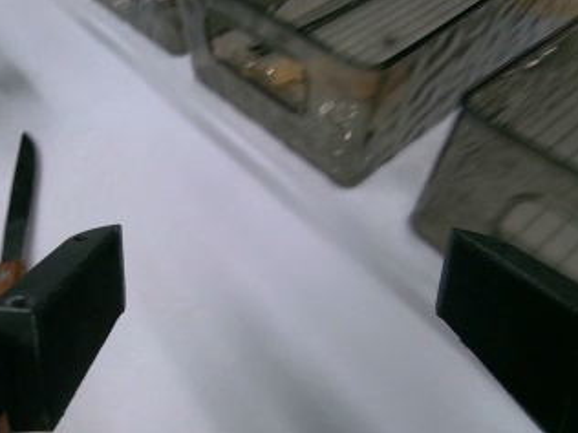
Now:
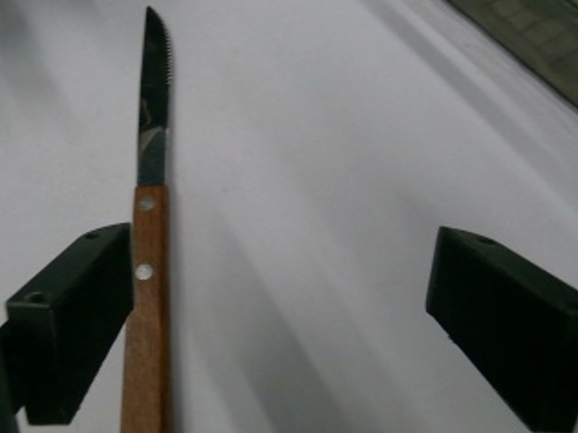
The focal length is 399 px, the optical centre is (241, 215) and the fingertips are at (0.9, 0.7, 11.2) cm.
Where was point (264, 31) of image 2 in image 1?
[111, 142]
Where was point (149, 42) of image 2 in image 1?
[21, 158]
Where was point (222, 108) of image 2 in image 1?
[73, 199]
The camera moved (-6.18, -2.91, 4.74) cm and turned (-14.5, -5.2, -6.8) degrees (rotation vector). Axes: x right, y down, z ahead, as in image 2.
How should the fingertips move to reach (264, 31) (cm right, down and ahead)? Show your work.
In image 1: (111, 142)
Lens distortion: small
With the camera's turn undone = (111, 142) rotated by (14.5, 5.2, 6.8) degrees = (157, 19)
Parallax in x = 157 - 264 = -107 px
Pixels from centre = 157 - 241 = -84 px
Depth = (focal length · move right - pixels from centre · move ahead) / parallax = (399 · (-6.18) - (-84) · 4.74) / (-107) = (-2465.82 - (-398.16)) / (-107) = -2067.66 / (-107) = 19.3 cm
Right of the camera = (x - centre x) · depth / focal length = (264 - 241) · 19.3 / 399 = 1.1 cm
Down from the camera = (y - centre y) · depth / focal length = (31 - 215) · 19.3 / 399 = -8.9 cm
Offset = (right, down, depth) - fingertips = (1.1, -8.9, 19.3) - (0.9, 0.7, 11.2) = (0.2, -9.6, 8.1) cm
If I closed now, would that point be between the fingertips? no
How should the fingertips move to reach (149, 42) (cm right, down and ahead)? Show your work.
In image 1: (21, 158)
Lens distortion: small
With the camera's turn undone = (21, 158) rotated by (14.5, 5.2, 6.8) degrees = (66, 29)
Parallax in x = 66 - 149 = -83 px
Pixels from centre = 66 - 241 = -175 px
Depth = (focal length · move right - pixels from centre · move ahead) / parallax = (399 · (-6.18) - (-175) · 4.74) / (-83) = (-2465.82 - (-829.5)) / (-83) = -1636.32 / (-83) = 19.7 cm
Right of the camera = (x - centre x) · depth / focal length = (149 - 241) · 19.7 / 399 = -4.5 cm
Down from the camera = (y - centre y) · depth / focal length = (42 - 215) · 19.7 / 399 = -8.5 cm
Offset = (right, down, depth) - fingertips = (-4.5, -8.5, 19.7) - (0.9, 0.7, 11.2) = (-5.4, -9.2, 8.5) cm
If I closed now, would that point be between the fingertips? no
